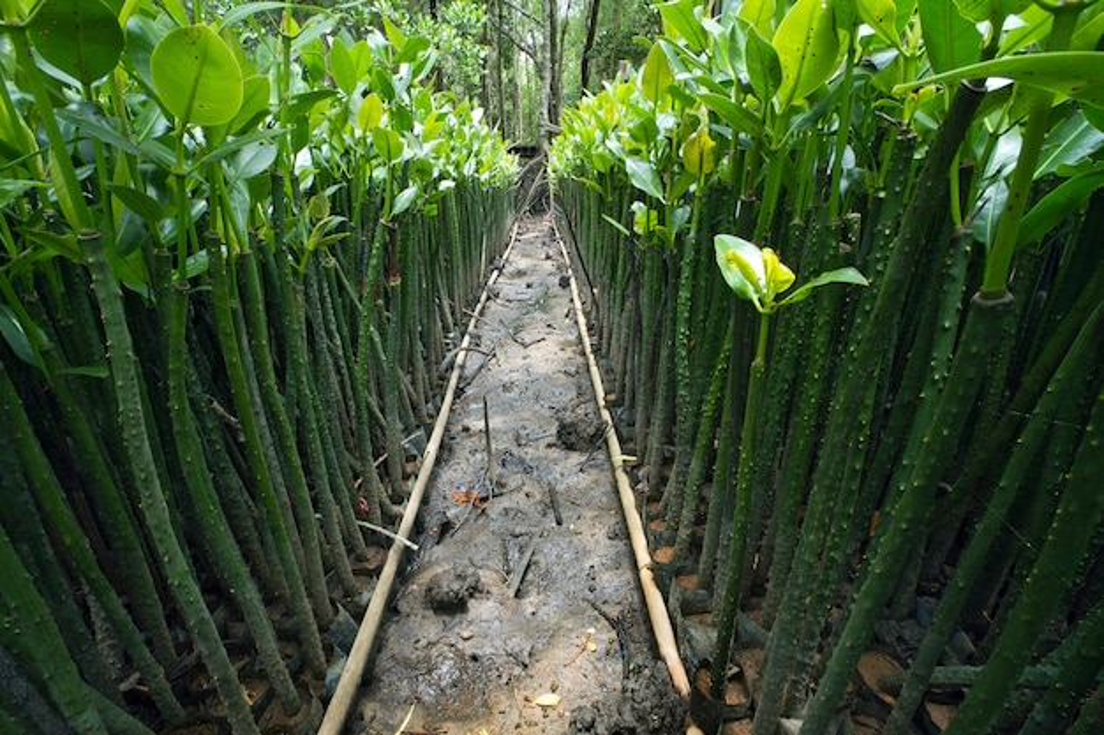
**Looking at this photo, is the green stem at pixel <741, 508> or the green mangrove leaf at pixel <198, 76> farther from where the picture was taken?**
The green stem lies farther out.

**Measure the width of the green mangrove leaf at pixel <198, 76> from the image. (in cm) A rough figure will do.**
Around 9 cm across.

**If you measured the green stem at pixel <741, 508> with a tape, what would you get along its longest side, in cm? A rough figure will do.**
I'd put the green stem at pixel <741, 508> at 52 cm.

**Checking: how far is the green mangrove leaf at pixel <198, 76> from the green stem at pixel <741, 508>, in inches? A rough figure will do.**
I'd say 33 in.

